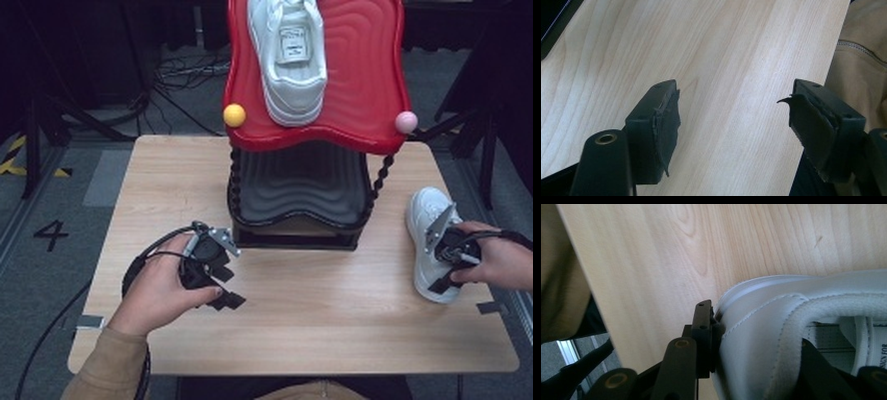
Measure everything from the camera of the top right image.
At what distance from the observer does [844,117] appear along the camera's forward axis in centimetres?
7.2

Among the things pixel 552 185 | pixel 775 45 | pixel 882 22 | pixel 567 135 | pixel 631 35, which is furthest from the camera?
pixel 882 22

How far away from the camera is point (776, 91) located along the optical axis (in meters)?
0.23

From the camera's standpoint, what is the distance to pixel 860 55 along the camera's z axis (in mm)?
253

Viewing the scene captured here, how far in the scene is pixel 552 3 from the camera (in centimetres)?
19.5

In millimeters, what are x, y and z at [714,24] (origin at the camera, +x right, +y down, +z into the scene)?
(1, -74, 229)

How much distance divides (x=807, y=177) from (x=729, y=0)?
227mm

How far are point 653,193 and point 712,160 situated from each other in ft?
0.19

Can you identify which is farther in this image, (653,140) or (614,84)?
(614,84)

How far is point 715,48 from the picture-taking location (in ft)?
0.74

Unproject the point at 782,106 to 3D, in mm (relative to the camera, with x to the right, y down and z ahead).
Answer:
(69, 9, 228)

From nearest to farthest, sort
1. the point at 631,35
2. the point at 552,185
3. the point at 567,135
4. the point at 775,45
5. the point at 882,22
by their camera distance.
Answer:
the point at 552,185, the point at 567,135, the point at 631,35, the point at 775,45, the point at 882,22

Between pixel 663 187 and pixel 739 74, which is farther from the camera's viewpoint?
pixel 739 74

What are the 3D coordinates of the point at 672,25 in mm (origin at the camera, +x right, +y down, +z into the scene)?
(-40, -70, 222)

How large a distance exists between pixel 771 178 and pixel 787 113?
6.5 cm

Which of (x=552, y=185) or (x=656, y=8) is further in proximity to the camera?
(x=656, y=8)

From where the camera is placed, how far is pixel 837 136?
2.90 inches

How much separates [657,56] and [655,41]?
16 millimetres

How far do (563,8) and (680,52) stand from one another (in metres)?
0.10

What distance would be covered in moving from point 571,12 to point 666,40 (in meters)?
0.09

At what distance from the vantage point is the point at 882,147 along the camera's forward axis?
6.4cm

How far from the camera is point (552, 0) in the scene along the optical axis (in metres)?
0.20

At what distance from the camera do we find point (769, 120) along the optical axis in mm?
223
